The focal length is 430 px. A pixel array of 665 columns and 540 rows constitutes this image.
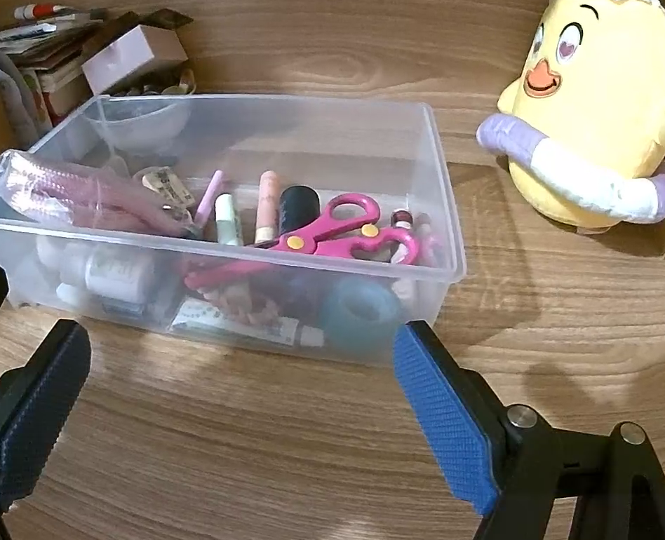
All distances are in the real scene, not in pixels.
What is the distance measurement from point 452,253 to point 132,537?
180 mm

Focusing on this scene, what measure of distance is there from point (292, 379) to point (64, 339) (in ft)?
0.44

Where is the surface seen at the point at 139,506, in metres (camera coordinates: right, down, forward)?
(-0.077, 0.108, 0.158)

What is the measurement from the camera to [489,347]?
0.23 metres

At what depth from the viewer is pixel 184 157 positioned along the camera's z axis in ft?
1.04

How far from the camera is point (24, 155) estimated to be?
17.8cm

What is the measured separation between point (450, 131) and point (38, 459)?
40.7cm

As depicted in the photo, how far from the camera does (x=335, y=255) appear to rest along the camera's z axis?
23.4cm

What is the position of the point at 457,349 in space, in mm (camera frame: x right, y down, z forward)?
(69, 44, 228)

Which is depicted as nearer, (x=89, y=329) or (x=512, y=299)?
(x=89, y=329)

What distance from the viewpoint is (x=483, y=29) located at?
32.2 centimetres

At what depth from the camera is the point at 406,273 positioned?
16.6cm

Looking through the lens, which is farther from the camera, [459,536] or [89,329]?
[89,329]

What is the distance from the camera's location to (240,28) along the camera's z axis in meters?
0.34

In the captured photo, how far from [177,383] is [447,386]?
0.16 m

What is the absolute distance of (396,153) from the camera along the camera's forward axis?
0.30 m

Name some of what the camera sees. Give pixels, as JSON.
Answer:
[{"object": "clear bin", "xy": [448, 197]}]
